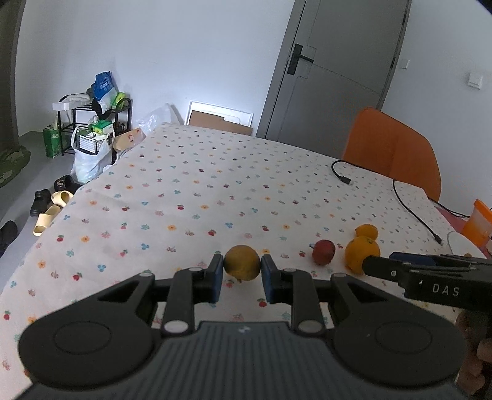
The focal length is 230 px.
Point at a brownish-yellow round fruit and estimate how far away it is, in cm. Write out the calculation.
Position in the image: (241, 260)
Edges: (242, 245), (242, 280)
Span in pixels = 280 − 245 = 35 px
Physical span ≈ 2.4 cm
Distance from the camera = focal length × physical span / span in pixels = 230 × 2.4 / 35 = 15.8 cm
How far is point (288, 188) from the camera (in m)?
0.319
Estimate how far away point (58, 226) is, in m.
0.160
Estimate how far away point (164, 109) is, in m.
1.360
